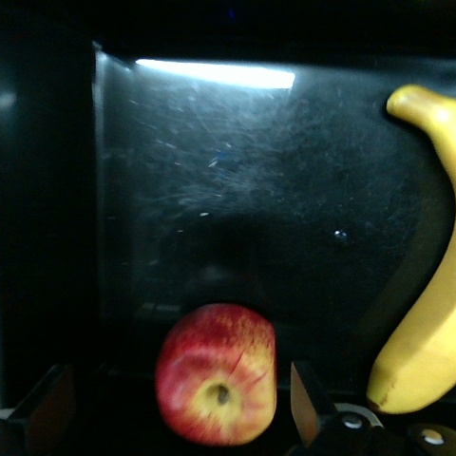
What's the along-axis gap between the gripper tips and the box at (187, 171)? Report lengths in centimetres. around 6.5 cm
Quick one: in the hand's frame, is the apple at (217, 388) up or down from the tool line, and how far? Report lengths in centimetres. 2.0 cm down
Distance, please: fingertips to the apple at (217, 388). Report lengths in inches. around 1.3 in
